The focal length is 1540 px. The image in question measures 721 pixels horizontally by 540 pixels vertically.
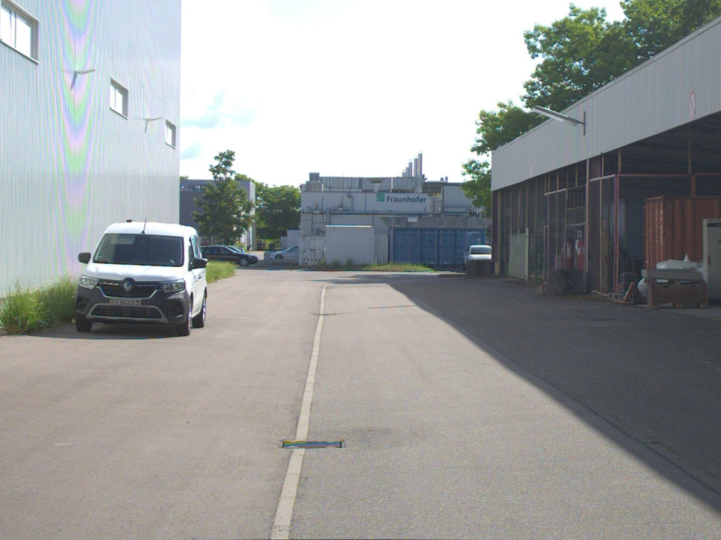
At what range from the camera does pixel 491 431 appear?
12.8 metres

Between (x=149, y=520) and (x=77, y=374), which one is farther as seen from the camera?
(x=77, y=374)

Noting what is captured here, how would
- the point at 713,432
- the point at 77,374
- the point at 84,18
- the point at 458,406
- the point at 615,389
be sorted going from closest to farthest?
the point at 713,432, the point at 458,406, the point at 615,389, the point at 77,374, the point at 84,18

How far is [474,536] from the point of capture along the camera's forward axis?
325 inches

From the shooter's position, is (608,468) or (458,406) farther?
(458,406)

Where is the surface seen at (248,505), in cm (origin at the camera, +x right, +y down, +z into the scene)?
(-68, 142, 936)

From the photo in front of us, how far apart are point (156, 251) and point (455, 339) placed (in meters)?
5.53

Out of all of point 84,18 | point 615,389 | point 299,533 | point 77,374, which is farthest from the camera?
point 84,18

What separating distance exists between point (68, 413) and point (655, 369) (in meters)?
7.64

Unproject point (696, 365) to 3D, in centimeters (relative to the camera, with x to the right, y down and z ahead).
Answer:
(408, 115, 1878)

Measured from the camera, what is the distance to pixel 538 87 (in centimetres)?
7475

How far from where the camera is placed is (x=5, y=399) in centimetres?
1438

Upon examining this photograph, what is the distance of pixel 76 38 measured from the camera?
40.0 metres

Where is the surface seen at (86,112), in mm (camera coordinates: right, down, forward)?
(-7410, -4230, 41666)

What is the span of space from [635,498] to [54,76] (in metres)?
29.8

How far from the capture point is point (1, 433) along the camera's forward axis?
39.8 feet

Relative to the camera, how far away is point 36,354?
778 inches

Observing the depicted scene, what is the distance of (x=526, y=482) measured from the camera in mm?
10014

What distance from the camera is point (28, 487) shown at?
377 inches

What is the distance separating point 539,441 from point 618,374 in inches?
239

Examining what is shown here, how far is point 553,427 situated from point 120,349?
9727 mm

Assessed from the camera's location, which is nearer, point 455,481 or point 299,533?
point 299,533

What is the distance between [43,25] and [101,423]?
24.9 m
